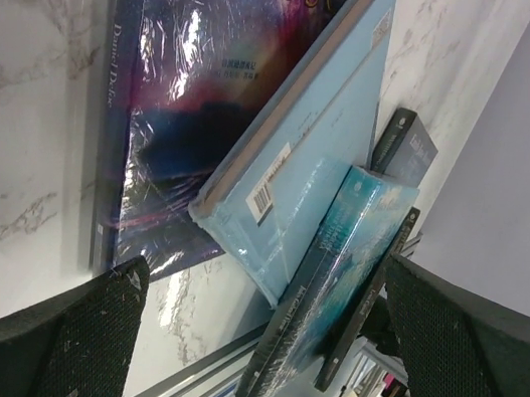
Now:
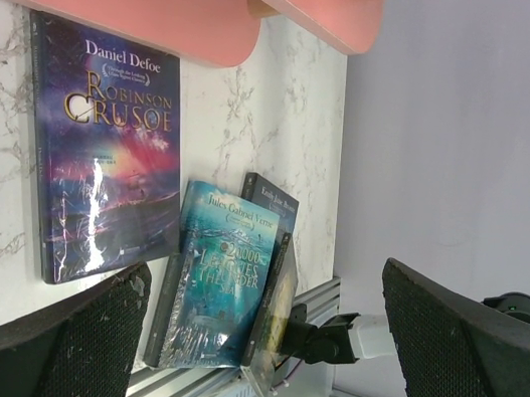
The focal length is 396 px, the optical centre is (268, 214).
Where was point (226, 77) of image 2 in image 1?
out of view
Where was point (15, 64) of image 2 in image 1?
out of view
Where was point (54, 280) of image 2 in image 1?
hidden
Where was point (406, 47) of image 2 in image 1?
out of view
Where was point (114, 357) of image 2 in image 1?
on the gripper
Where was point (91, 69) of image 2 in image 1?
out of view
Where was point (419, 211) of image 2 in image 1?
out of view
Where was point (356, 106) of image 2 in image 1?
out of view
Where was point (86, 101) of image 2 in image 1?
out of view
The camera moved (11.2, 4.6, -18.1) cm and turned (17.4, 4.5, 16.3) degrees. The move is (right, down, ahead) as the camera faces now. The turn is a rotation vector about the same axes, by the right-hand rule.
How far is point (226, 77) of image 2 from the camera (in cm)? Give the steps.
Same point in image 1: out of view, so can't triangulate
Depth ≈ 52.5 cm
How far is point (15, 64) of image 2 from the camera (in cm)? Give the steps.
Same point in image 1: out of view, so can't triangulate
Depth ≈ 30.1 cm
